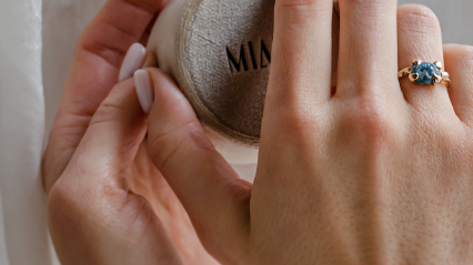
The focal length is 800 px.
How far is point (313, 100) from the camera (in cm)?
24.8
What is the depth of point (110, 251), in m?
0.266
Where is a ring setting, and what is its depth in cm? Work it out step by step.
Location: (425, 73)
Endpoints: (399, 71), (450, 78)
Span in pixels = sqrt((450 - 399)^2 + (78 - 71)^2) = 51 px
Actual span ≈ 1.7 cm
Depth = focal length * actual span / span in pixels = 800 * 1.7 / 51 = 26.7 cm
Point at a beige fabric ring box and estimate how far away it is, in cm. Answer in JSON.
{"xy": [225, 51], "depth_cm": 27.2}
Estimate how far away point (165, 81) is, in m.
0.270
